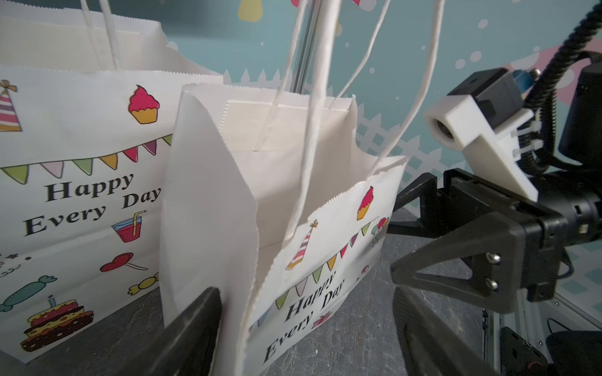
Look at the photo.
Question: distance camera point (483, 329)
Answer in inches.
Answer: 15.2 in.

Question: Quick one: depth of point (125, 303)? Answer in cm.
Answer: 26.3 cm.

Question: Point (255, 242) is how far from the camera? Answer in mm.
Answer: 82 mm.

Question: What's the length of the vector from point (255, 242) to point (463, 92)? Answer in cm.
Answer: 16.8 cm.

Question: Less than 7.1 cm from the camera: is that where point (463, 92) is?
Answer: No.

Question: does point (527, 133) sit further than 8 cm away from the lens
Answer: Yes.

